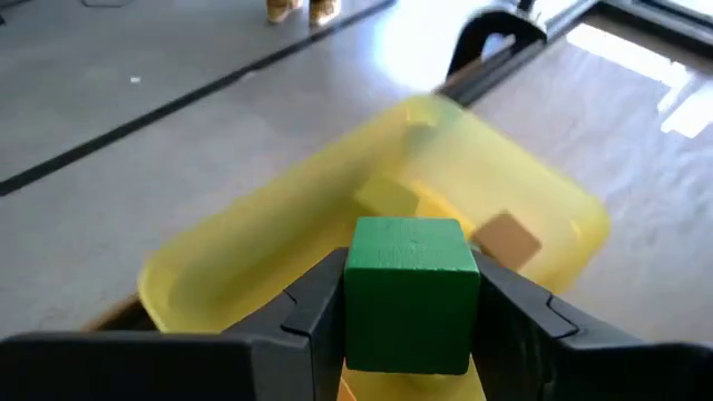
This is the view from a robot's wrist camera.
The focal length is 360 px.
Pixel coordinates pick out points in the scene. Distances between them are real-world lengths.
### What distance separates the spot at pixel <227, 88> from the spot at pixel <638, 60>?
Straight line: 156.4cm.

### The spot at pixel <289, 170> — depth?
Estimated at 17.7cm.

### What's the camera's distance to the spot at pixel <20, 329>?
Close to 97.1cm.

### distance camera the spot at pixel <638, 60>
The depth is 38.0cm.

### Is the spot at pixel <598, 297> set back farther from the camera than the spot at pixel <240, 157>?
no

